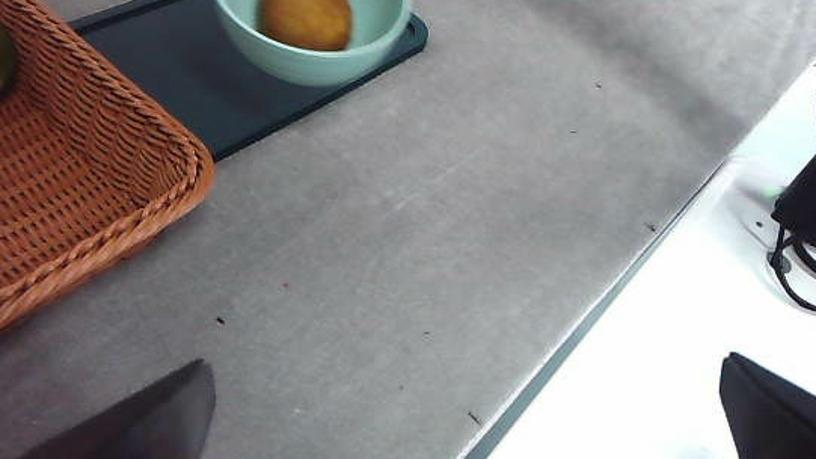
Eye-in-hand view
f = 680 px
- If this photo were printed across a two-page spread, which page would the wicker basket at pixel (85, 168) be on, right or left? Answer in JSON.
- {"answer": "left"}
- If this photo were cropped to just its right half, would most of the wicker basket at pixel (85, 168) survive the crop? Answer in JSON.
- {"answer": "no"}
